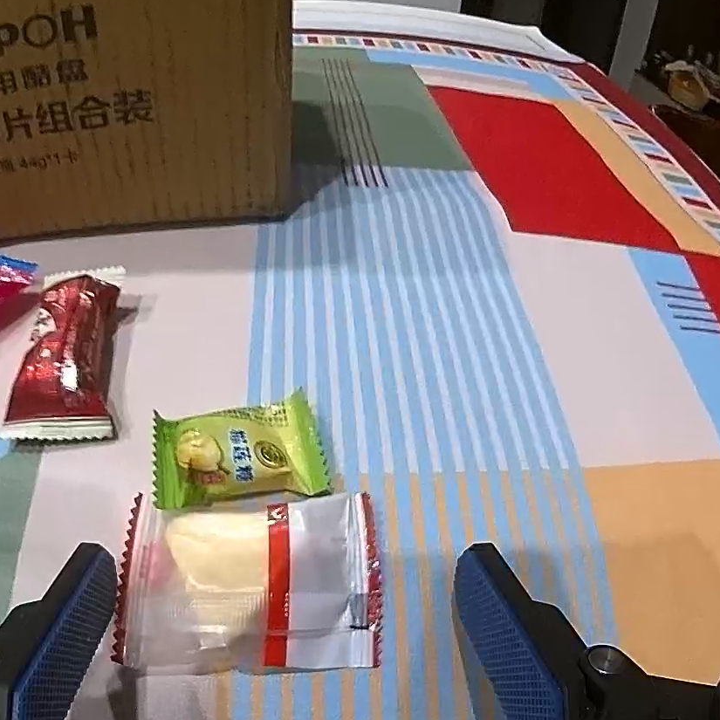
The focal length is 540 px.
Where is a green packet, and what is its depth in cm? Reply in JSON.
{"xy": [241, 451], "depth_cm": 13.1}
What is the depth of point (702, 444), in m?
0.14
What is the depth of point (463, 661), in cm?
11.1
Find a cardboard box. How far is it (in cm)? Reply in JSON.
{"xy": [61, 45], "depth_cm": 13.7}
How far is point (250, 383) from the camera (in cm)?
16.0
